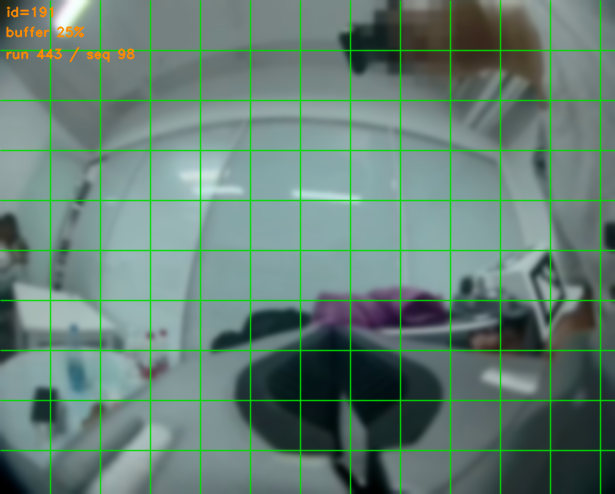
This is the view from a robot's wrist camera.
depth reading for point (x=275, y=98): 1229 millimetres
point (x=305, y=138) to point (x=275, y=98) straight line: 645 millimetres
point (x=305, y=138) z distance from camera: 1078 millimetres
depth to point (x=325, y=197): 942 millimetres
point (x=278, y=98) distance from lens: 1226 millimetres
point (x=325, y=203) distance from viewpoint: 930 millimetres
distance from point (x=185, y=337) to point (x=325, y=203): 1087 millimetres
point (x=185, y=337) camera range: 791 millimetres
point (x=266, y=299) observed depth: 819 millimetres
